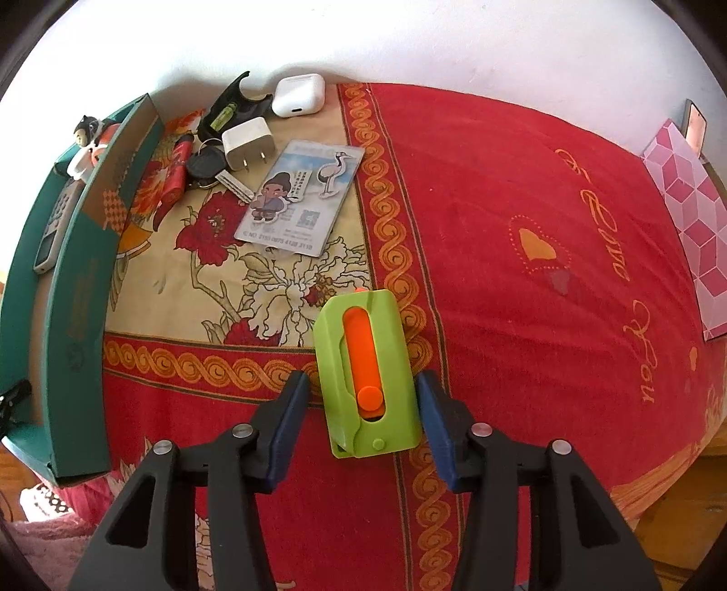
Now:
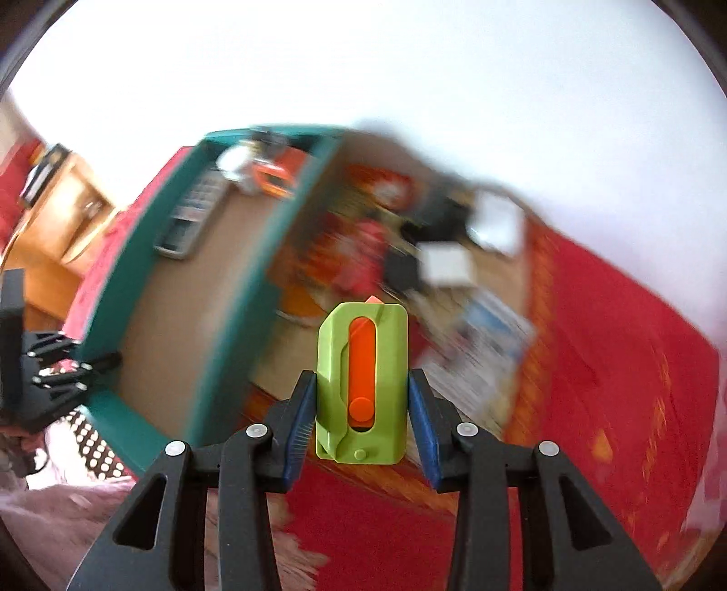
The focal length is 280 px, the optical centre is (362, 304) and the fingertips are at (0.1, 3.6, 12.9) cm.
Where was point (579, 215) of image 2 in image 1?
[382, 55]
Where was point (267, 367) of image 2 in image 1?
[111, 308]
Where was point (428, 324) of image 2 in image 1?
[241, 191]
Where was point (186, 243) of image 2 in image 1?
[53, 249]
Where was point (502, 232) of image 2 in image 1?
[299, 95]
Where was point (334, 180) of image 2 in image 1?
[152, 137]
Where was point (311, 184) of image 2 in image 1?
[121, 139]
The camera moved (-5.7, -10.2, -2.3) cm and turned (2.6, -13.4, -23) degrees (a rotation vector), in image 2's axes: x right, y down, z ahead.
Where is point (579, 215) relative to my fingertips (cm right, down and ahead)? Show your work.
Match in image 1: (382, 55)
Lens distortion: too large to triangulate
Depth ≈ 18.8 cm
Right of the camera ≈ 19.8 cm
Down from the camera ≈ -8.1 cm
From the fingertips = (right, down, depth) - fingertips = (19.8, -8.1, 18.8) - (0.1, 3.6, 12.9) = (19.7, -11.7, 5.9) cm
Between the fingers? no
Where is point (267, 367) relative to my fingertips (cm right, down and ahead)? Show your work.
Match in image 1: (111, 308)
Lens distortion: too large to triangulate
Depth ≈ 19.7 cm
Right of the camera ≈ -7.1 cm
Down from the camera ≈ 4.7 cm
From the fingertips = (right, down, depth) - fingertips = (-7.1, 4.7, 19.7) - (0.1, 3.6, 12.9) = (-7.2, 1.1, 6.8) cm
Between the fingers? no
